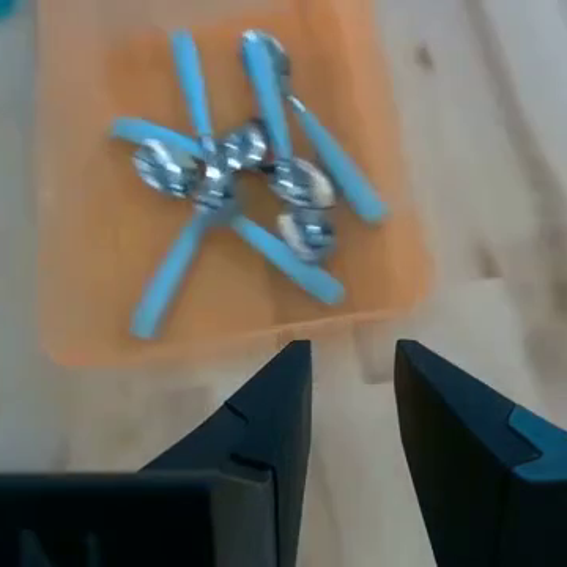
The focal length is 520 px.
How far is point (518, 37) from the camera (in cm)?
33.5
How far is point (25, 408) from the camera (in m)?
0.301
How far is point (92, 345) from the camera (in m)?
0.307
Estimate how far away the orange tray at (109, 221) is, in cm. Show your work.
Actual size ~ 23.9 cm
Opposite edges: (38, 183), (403, 174)
Size in pixels = sqrt((403 - 38)**2 + (183 - 174)**2) = 365 px
Distance from the camera = focal length * actual size / size in pixels = 520 * 23.9 / 365 = 34.0 cm
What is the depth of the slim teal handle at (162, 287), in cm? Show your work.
Actual size ~ 8.2 cm
Opposite edges: (139, 335), (199, 212)
Size in pixels = sqrt((199 - 139)**2 + (335 - 212)**2) = 137 px
Distance from the camera = focal length * actual size / size in pixels = 520 * 8.2 / 137 = 31.1 cm
